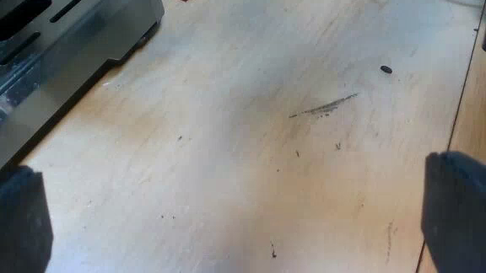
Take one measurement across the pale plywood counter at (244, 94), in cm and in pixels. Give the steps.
Physical size ≈ 26.3 cm
Endpoints: (117, 69), (448, 136)
Apparent size = √((448 − 117)² + (136 − 69)²) = 338 px
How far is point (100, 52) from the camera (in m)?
0.373
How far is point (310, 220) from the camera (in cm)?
33.3
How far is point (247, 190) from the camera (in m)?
0.344
